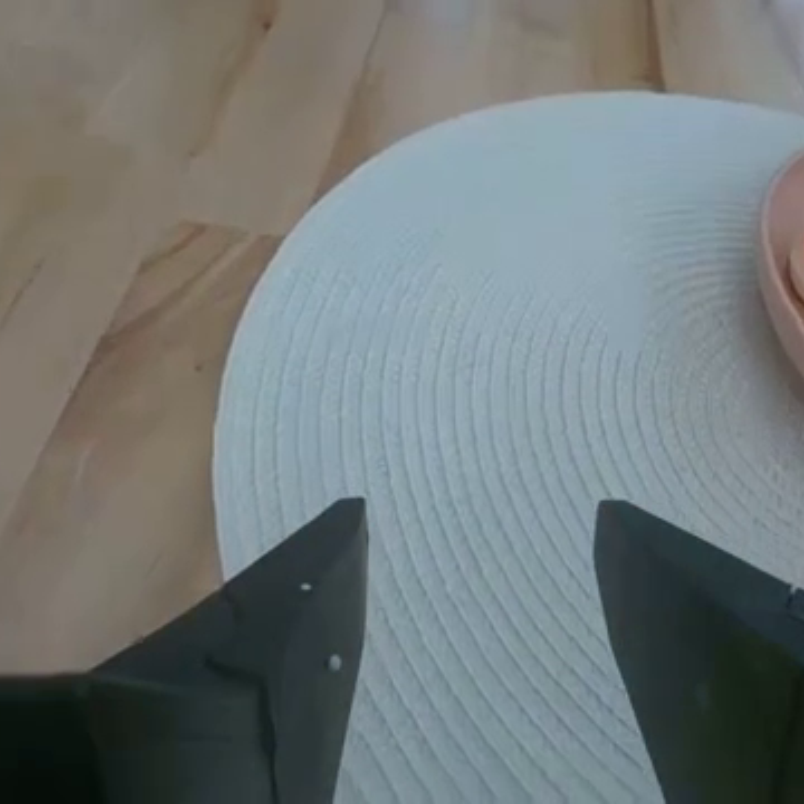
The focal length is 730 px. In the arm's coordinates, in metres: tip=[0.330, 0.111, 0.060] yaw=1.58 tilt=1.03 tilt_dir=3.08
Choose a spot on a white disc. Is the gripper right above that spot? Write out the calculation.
White disc: at (519, 336)
Spot straight below the gripper: (439, 679)
Error right in the image ≈ 0.026 m
Error up in the image ≈ 0.106 m
Image right, in the arm's axes = (cos(yaw), sin(yaw)) = (cos(1.58), sin(1.58)) = (-0.009, 1.000)
Image up, in the arm's axes = (-sin(yaw), cos(yaw)) = (-1.000, -0.009)
Move = error right · image right + error up · image up = 0.026 · (-0.009, 1.000) + 0.106 · (-1.000, -0.009) = (-0.106, 0.025) m
Goal = tip + move = (0.330, 0.111) + (-0.106, 0.025) = (0.224, 0.136) m
Length of the move = √((-0.106)² + 0.025²) = 0.109 m
Lined up (within 0.02 m)? 0.109 ≥ 0.02, so no
